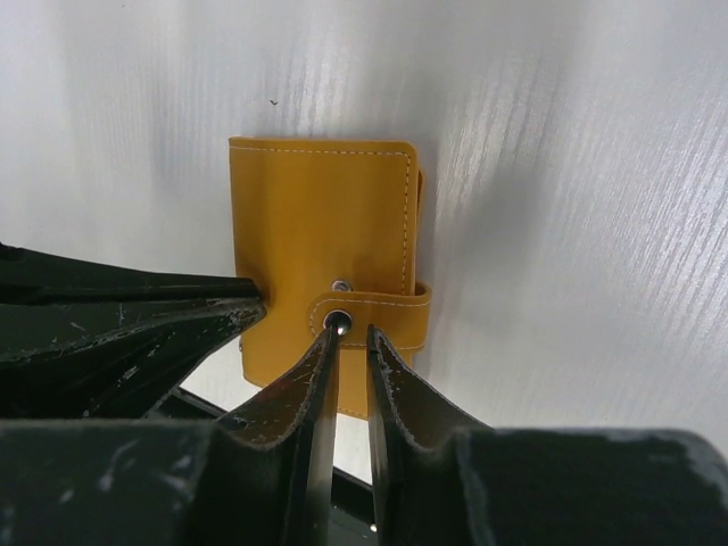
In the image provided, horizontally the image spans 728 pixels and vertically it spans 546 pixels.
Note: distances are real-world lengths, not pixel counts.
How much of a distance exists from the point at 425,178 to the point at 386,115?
0.025 meters

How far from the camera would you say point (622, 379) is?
0.142 meters

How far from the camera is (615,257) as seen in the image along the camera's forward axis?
13.2cm

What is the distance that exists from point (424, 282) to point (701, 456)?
0.129 m

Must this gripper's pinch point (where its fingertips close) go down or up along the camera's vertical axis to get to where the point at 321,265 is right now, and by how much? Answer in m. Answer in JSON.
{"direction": "up", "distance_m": 0.024}

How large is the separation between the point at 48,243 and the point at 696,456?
0.306 metres

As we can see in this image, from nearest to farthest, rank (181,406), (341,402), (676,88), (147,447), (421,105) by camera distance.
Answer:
(147,447) < (676,88) < (421,105) < (341,402) < (181,406)

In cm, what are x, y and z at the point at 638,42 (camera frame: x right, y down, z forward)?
(7.1, -6.1, 11.4)

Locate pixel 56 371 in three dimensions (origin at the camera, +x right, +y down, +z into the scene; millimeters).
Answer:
(-90, 28, 129)

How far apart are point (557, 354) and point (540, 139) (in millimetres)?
70

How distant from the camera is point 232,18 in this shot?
0.162 m

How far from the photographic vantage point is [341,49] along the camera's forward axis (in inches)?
5.83

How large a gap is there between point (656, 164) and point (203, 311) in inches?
5.68

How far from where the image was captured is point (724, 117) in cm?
11.2

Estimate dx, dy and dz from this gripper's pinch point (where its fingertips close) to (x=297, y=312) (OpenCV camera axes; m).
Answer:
(-0.022, -0.007, 0.023)

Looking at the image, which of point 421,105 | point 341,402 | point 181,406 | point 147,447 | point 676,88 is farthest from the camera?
point 181,406

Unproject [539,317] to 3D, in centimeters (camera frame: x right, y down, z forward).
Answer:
(5.8, 1.4, 14.8)

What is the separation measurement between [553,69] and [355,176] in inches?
2.56

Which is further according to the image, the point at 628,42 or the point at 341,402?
the point at 341,402

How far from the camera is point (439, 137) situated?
144mm

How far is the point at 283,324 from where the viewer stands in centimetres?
17.7

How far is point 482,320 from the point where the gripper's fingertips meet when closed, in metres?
0.046

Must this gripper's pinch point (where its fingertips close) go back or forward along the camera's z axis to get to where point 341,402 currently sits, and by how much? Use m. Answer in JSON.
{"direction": "forward", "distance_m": 0.025}

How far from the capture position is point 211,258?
20.4cm

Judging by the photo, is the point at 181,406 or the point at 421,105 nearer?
the point at 421,105

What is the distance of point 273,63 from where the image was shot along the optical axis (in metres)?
0.160

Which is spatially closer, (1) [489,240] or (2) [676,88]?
(2) [676,88]
